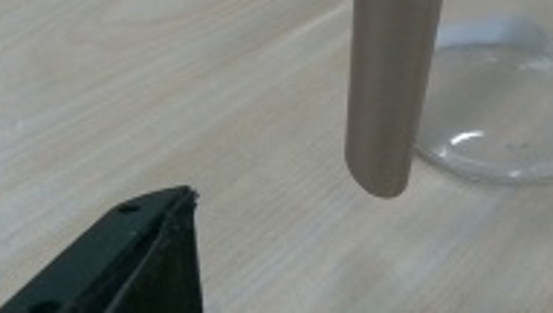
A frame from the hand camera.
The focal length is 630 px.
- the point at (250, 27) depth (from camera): 0.230 m
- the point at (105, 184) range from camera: 0.185 m
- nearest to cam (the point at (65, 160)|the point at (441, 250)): The point at (441, 250)
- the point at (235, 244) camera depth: 0.168 m
